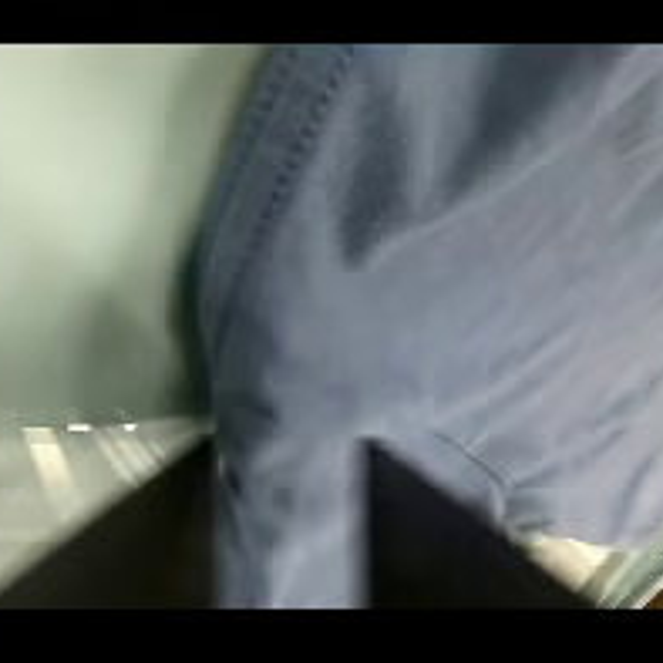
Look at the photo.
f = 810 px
What's the distance from my viewpoint to the spot at pixel (55, 277)? Answer in a sentence.
The depth of the spot at pixel (55, 277) is 13.2 cm.
Report the point-to-point distance between the spot at pixel (5, 442) and the spot at pixel (116, 149). Answer in a sentence.
The 3D distance between the spot at pixel (5, 442) and the spot at pixel (116, 149) comes to 6.1 cm.
Please tell me the depth of the spot at pixel (116, 149) as seen from the camera. Answer in a sentence.
In this image, the depth of the spot at pixel (116, 149) is roughly 12.5 cm.
